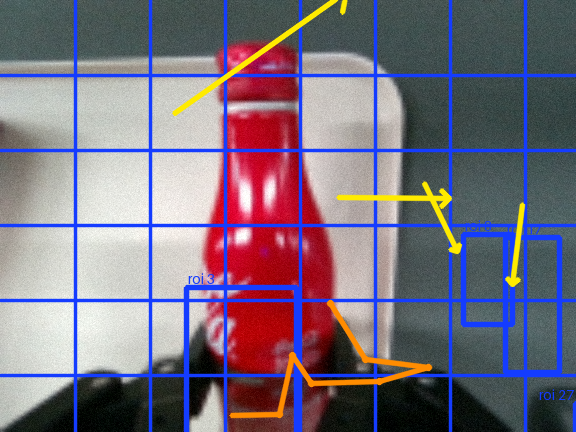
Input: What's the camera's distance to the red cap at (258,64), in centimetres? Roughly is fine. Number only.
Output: 10
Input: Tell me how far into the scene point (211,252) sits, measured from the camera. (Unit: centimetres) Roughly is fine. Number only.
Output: 11
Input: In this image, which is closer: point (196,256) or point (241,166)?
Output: point (241,166)
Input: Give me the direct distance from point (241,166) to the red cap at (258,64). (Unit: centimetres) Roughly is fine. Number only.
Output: 3
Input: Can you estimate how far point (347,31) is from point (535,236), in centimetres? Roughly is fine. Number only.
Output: 15
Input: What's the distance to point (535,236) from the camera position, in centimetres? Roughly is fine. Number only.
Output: 18
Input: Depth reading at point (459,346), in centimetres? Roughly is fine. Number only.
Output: 18
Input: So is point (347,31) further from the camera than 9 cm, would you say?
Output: yep
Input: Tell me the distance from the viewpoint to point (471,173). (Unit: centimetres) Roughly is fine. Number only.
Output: 18
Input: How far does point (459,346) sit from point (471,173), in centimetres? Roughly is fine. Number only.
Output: 9
